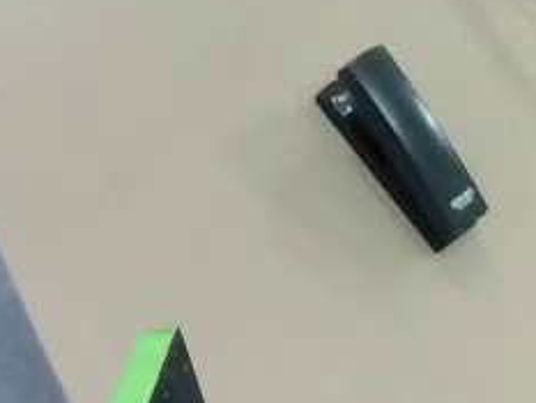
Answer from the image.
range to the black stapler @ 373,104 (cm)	45.1
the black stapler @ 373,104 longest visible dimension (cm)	11.0
